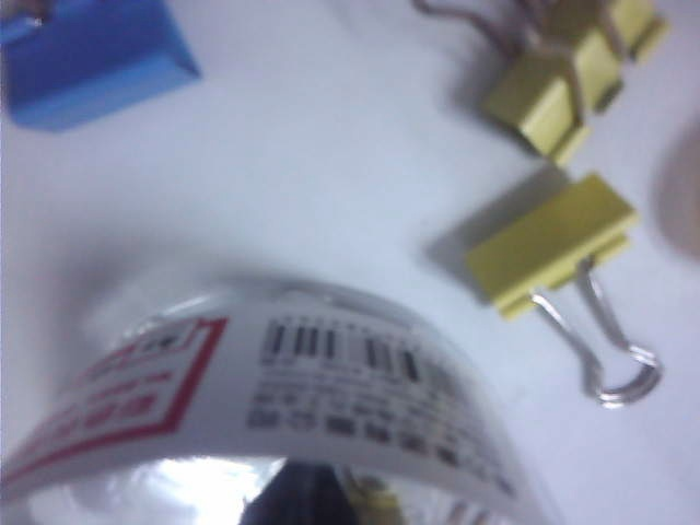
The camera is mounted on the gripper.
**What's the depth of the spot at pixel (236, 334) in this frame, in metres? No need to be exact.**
roughly 0.07m

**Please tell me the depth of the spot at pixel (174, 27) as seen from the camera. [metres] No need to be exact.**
roughly 0.07m

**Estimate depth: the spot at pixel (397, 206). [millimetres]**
roughly 87mm

